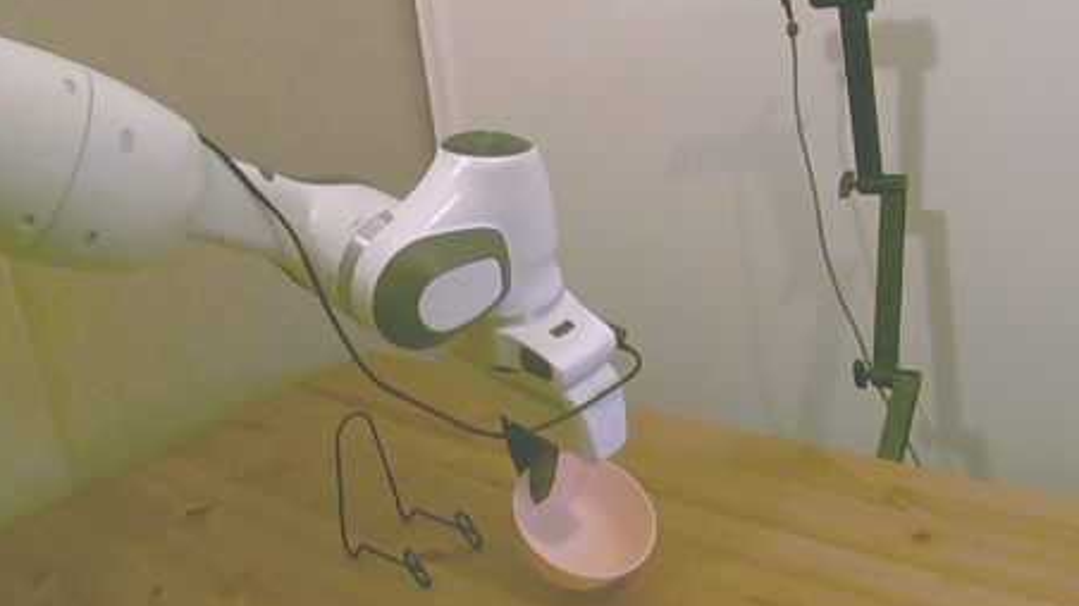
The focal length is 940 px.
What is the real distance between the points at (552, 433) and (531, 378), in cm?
6.0
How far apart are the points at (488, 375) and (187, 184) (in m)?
0.359
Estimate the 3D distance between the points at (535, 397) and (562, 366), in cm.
7.3
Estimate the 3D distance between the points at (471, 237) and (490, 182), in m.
0.043
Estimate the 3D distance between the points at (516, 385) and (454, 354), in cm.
7.9
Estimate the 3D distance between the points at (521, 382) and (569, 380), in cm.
8.1
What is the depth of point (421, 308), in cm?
63.4
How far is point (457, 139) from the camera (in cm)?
69.0
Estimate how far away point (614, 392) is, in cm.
72.4
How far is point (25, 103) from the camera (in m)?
0.446
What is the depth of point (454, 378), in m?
0.845
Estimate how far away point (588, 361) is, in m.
0.705
